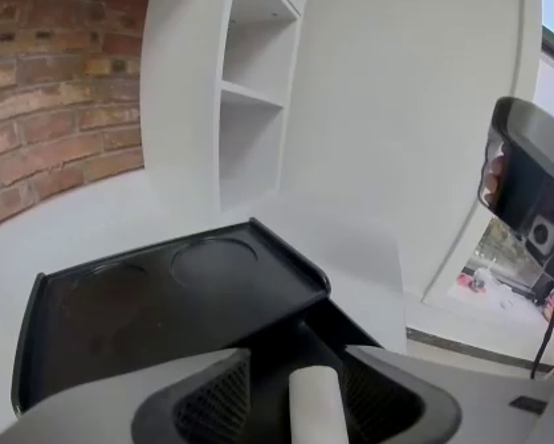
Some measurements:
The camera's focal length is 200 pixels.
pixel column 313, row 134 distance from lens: 606 mm
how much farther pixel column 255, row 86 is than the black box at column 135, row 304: 403 mm
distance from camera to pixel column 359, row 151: 575 mm
